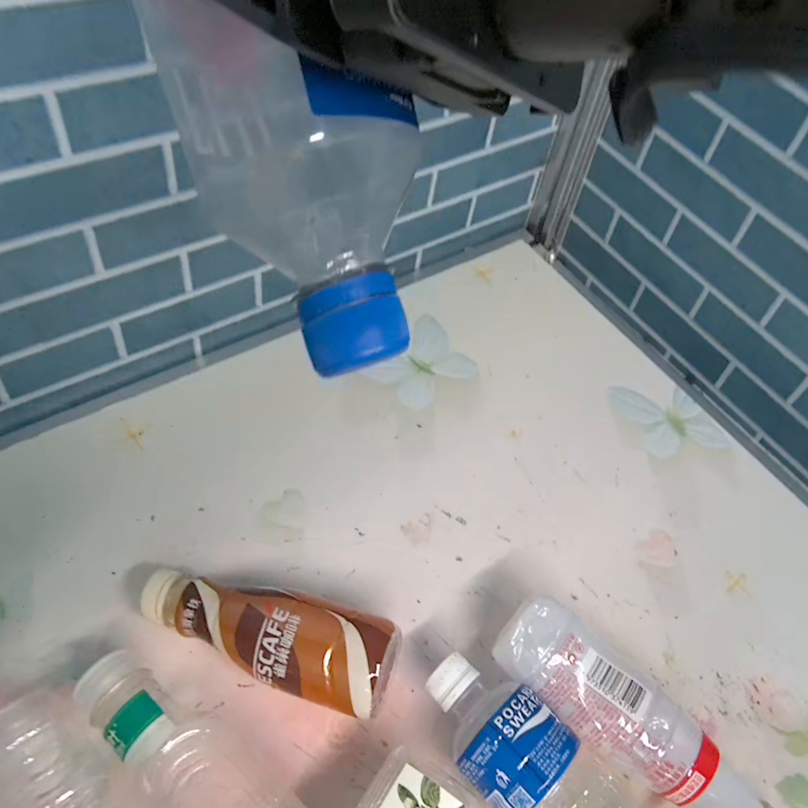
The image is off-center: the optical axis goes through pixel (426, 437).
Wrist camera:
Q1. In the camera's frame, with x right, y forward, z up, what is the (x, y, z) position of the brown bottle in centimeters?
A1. (-5.5, 37.7, -8.3)

